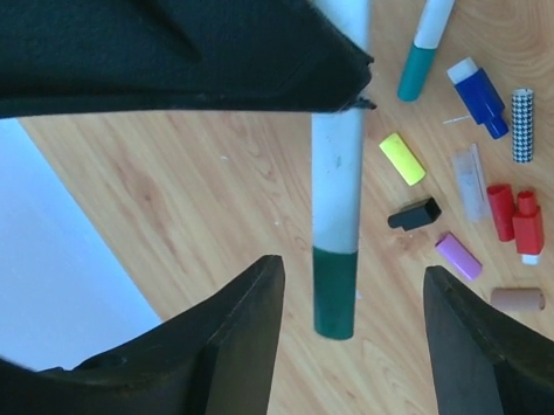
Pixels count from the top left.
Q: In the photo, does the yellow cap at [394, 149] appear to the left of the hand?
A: Nope
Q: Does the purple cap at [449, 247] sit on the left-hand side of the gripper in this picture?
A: Nope
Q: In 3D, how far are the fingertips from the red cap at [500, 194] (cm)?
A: 14.2
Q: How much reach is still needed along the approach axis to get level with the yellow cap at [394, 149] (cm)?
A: 12.9
